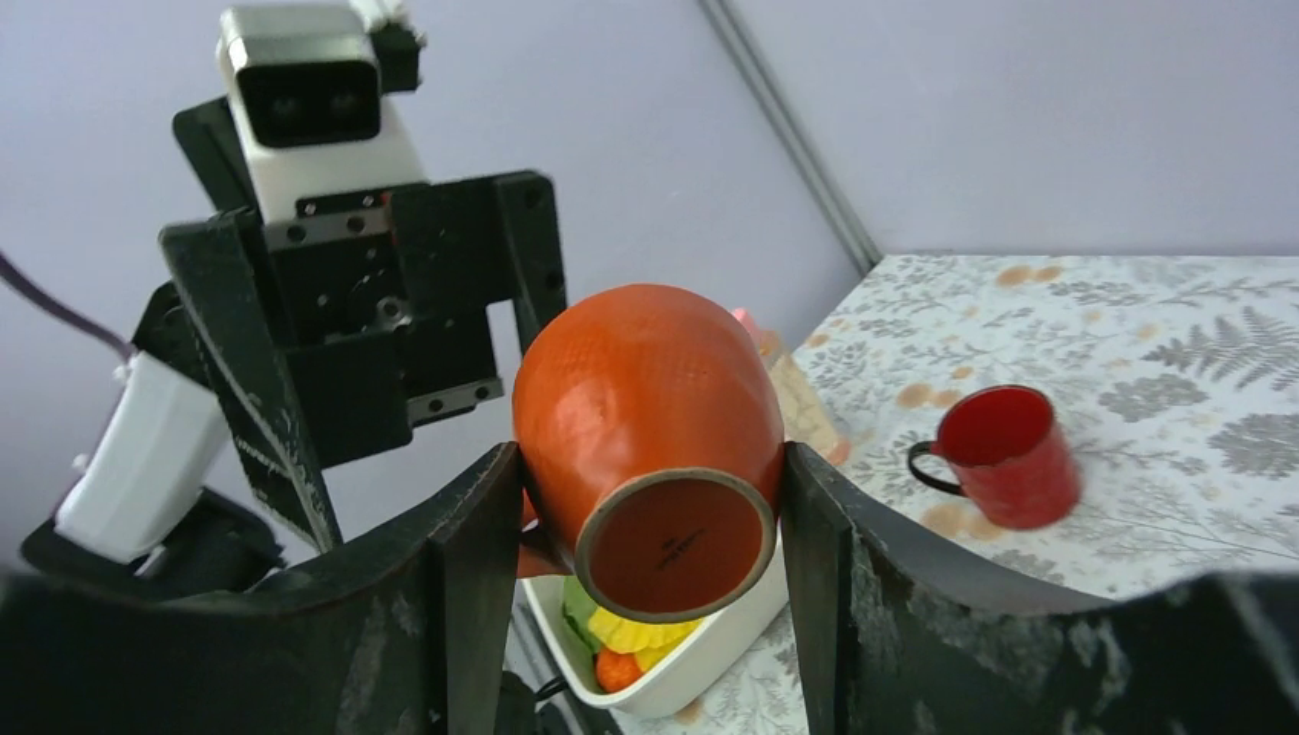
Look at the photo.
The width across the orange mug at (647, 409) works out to five centimetres.
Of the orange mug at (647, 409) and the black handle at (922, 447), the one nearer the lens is the orange mug.
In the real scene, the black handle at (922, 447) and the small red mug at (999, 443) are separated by seven centimetres, point to point.
